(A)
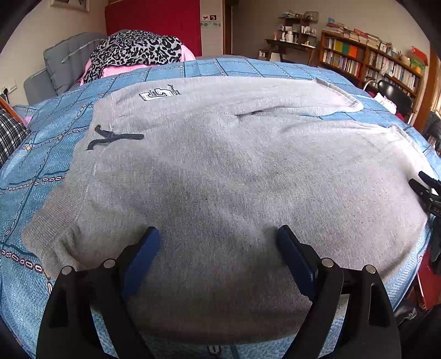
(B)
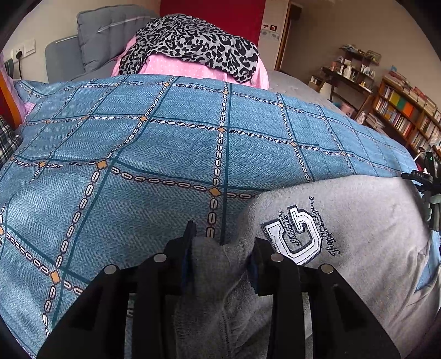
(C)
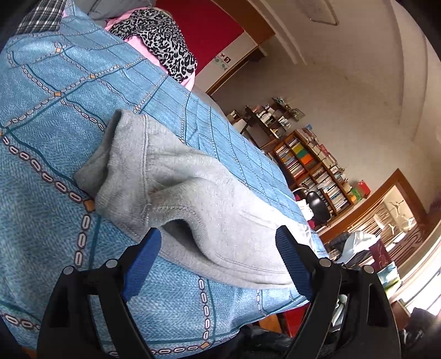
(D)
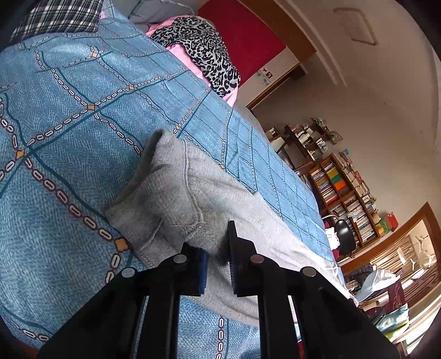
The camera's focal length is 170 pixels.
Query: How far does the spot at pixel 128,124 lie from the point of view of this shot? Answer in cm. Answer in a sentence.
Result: The picture puts the spot at pixel 128,124 at a depth of 21.8 centimeters.
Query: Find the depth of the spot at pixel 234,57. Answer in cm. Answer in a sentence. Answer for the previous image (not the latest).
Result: The spot at pixel 234,57 appears at a camera distance of 319.7 centimeters.
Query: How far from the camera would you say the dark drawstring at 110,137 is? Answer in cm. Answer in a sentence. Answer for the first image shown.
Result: The scene depth at the dark drawstring at 110,137 is 17.6 centimeters.
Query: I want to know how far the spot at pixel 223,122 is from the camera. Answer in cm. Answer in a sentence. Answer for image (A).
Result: Seen from the camera, the spot at pixel 223,122 lies at a depth of 21.1 centimeters.
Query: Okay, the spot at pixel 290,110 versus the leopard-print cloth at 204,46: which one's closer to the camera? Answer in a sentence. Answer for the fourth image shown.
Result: Between the spot at pixel 290,110 and the leopard-print cloth at 204,46, the one closer to the camera is the leopard-print cloth at 204,46.
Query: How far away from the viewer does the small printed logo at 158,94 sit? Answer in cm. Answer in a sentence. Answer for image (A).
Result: The scene depth at the small printed logo at 158,94 is 30.2 centimeters.
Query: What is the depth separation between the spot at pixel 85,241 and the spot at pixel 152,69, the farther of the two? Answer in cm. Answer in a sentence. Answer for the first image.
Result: The camera's distance to the spot at pixel 152,69 is greater than its distance to the spot at pixel 85,241 by 39.6 centimeters.
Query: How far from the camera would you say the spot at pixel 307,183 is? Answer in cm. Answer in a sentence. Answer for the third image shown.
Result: The distance from the camera to the spot at pixel 307,183 is 235.1 centimeters.
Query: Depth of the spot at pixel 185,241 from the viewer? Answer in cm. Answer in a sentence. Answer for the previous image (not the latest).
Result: The spot at pixel 185,241 is at a depth of 17.5 centimeters.
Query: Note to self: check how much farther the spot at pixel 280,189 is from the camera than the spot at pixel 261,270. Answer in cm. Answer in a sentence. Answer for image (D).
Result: Relative to the spot at pixel 261,270, the spot at pixel 280,189 is further back by 58.1 centimeters.
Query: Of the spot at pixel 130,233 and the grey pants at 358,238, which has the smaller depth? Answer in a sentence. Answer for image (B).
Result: Of the spot at pixel 130,233 and the grey pants at 358,238, the camera is closer to the spot at pixel 130,233.
